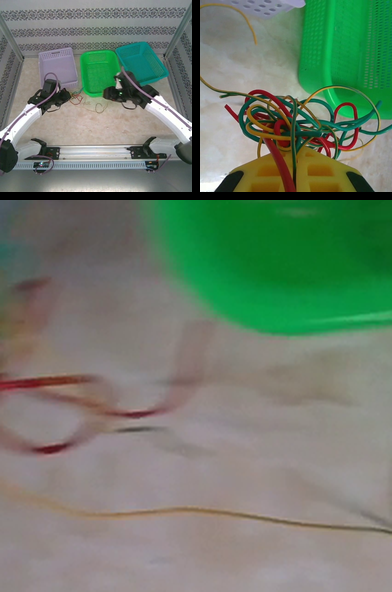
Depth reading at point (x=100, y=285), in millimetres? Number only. 431
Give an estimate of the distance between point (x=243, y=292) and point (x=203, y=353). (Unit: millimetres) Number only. 128
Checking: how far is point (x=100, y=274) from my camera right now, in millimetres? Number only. 432
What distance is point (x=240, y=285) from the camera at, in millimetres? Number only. 257
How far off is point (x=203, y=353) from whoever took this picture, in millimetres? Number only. 382
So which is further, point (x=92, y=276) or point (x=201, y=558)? point (x=92, y=276)
